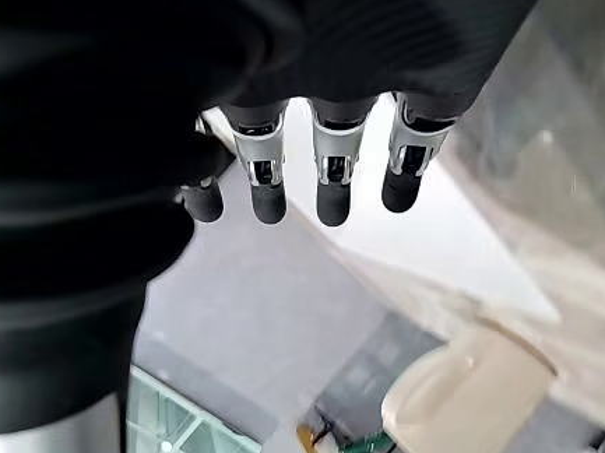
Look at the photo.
Could you estimate how much farther point (547,285) is from the camera than point (330,70)? Answer in a sentence. I'd say 0.160 m.
Find the distance between point (565,255) and the camera. Tell me briefly. Somewhere near 0.215 m.
the depth at point (343,118)? Answer in a sentence. The camera is 0.128 m from point (343,118).
Out of point (535,245) and point (489,115), which one is the farther away? Answer in a sentence. I'd go with point (535,245).
Where along the depth axis is point (604,111), counting from the camera? Tell me briefly. 0.156 m, roughly.
So how far is point (547,285) from point (343,118)? Tell me briefly. About 0.189 m.
